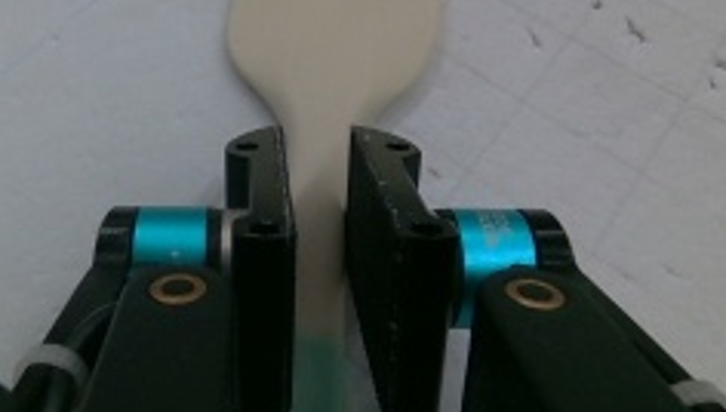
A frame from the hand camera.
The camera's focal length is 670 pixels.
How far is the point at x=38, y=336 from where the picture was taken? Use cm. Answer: 10.0
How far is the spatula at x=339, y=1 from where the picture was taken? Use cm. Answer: 12.8
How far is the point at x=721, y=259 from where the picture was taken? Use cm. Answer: 12.2
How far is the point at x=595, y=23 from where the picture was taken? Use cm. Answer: 14.2
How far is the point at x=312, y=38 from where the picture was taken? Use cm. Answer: 11.9
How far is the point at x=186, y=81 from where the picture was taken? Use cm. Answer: 12.4
